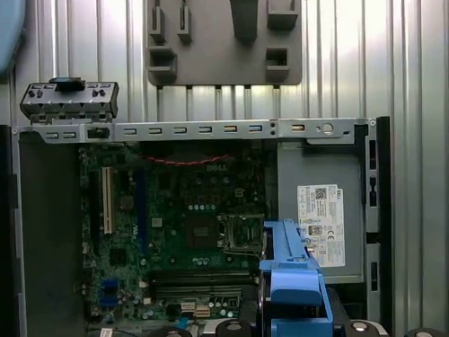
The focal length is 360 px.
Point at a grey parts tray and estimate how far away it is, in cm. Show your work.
Position in the image: (197, 46)
Opposite edges: (148, 15), (300, 15)
Span in the image = 300 − 148 = 152 px
True span ≈ 19.4 cm
Distance = focal length × true span / span in the image = 360 × 19.4 / 152 = 45.9 cm
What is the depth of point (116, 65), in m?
0.482
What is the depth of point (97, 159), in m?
0.462
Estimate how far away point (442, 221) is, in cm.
50.1
